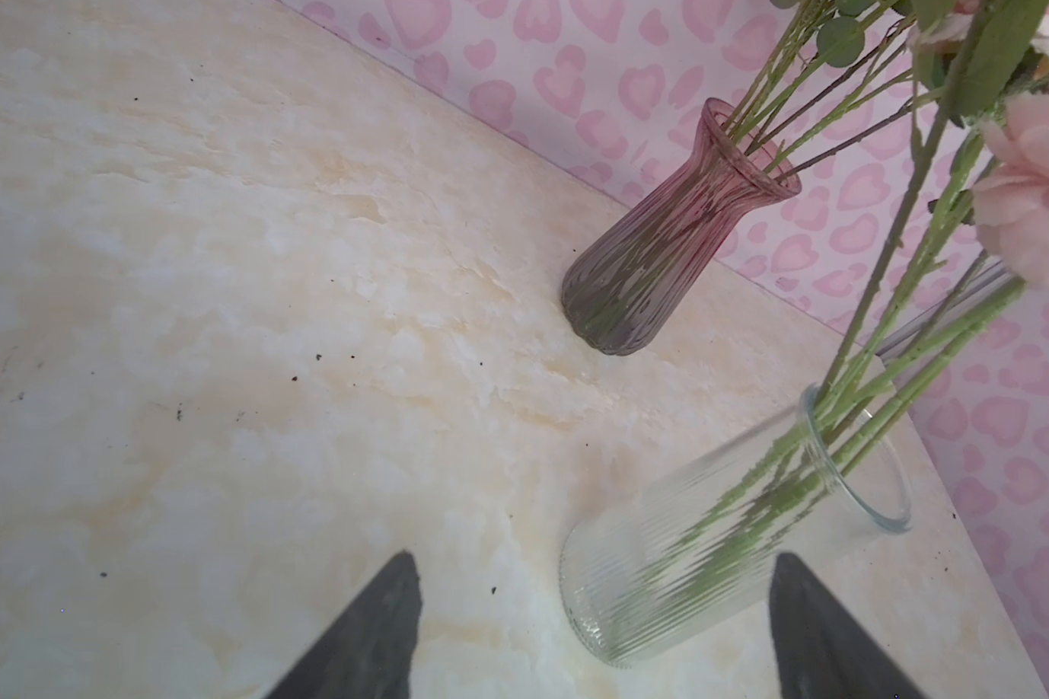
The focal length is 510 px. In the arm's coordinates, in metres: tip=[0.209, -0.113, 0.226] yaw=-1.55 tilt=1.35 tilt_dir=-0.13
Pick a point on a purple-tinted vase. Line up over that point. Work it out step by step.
Purple-tinted vase: at (632, 276)
Going straight down, the gripper lands: below the image
Gap right in the image: about 0.139 m
Gap up in the image: about 0.298 m
Image right, in the arm's axes = (cos(yaw), sin(yaw)) = (cos(-1.55), sin(-1.55)) = (0.021, -1.000)
Image up, in the arm's axes = (-sin(yaw), cos(yaw)) = (1.000, 0.021)
Move = gap right * image right + gap up * image up = 0.139 * (0.021, -1.000) + 0.298 * (1.000, 0.021) = (0.301, -0.133) m
New position = tip + move = (0.209, -0.113) + (0.301, -0.133) = (0.510, -0.246) m
Length of the move = sqrt(0.301^2 + (-0.133)^2) = 0.329 m
Lined up before the move (within 0.02 m)? 0.329 >= 0.02, so no
